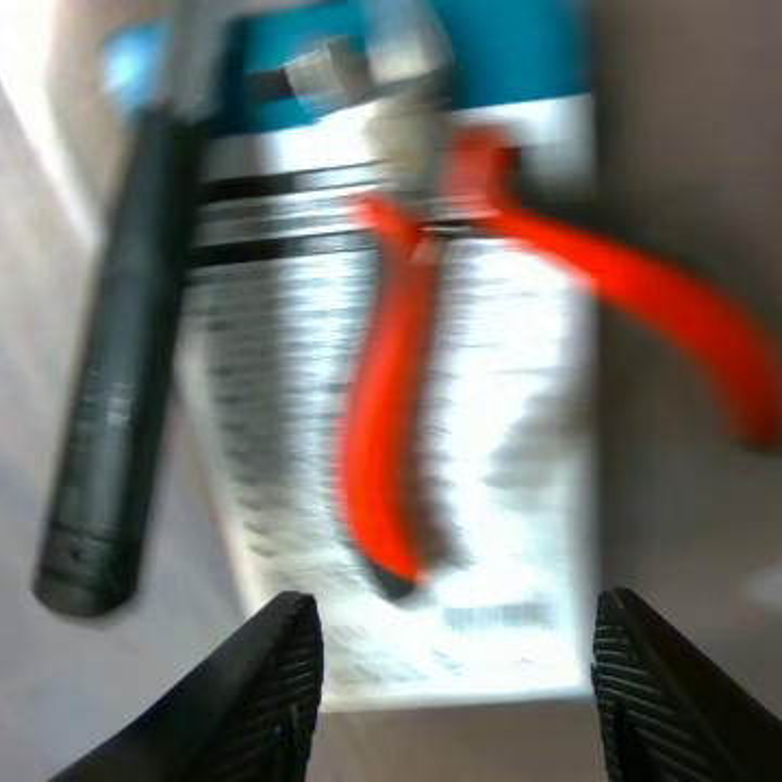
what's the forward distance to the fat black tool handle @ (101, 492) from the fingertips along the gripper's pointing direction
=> 31 mm.
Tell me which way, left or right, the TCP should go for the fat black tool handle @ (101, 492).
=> Left.
